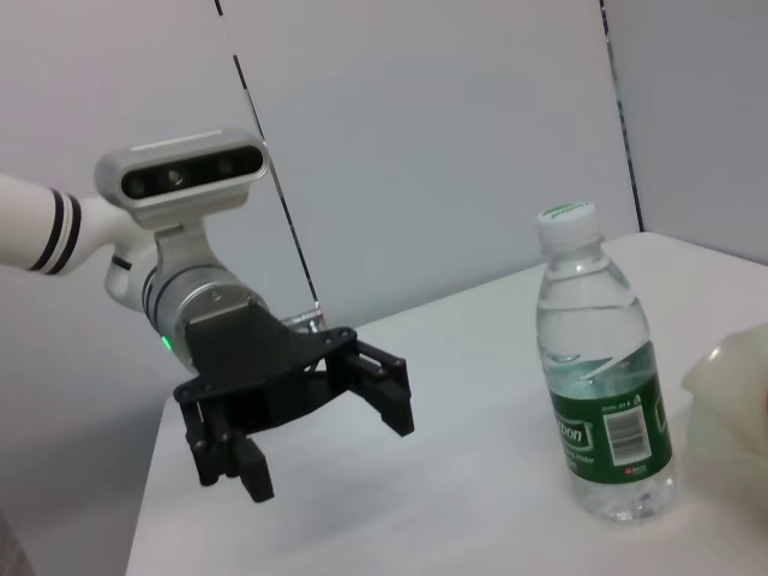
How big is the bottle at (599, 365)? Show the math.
True span ~ 18.3 cm
Endpoints: (567, 205), (630, 520)
Apparent span = sqrt((630 - 567)**2 + (520 - 205)**2) = 321 px
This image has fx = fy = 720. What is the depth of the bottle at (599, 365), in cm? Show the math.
Depth = focal length * true span / apparent span = 720 * 18.3 / 321 = 41.0 cm
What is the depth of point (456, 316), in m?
0.793
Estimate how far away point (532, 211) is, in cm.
85.9
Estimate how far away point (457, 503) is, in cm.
47.4
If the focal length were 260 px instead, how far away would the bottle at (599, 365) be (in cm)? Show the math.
Depth = focal length * true span / apparent span = 260 * 18.3 / 321 = 14.8 cm
